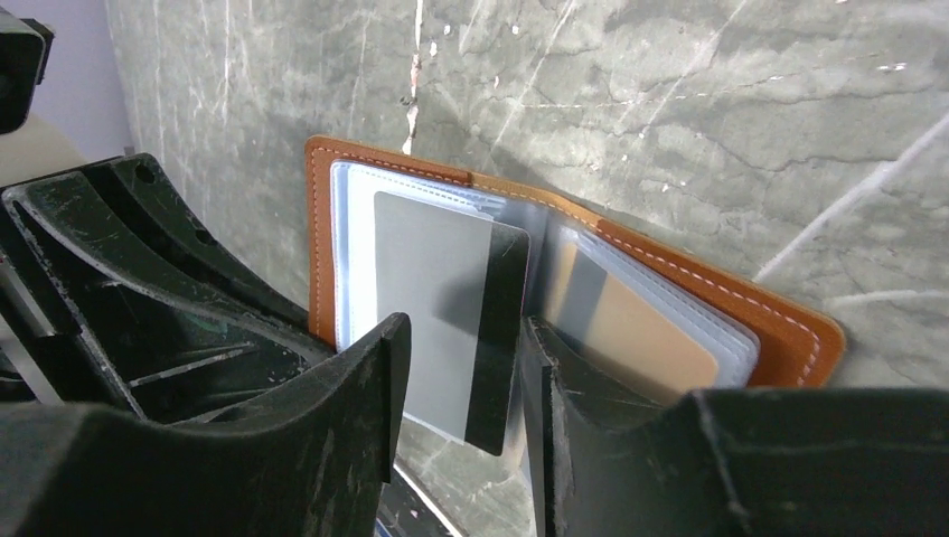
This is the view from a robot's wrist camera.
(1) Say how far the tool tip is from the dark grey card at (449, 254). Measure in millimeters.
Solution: About 23 mm
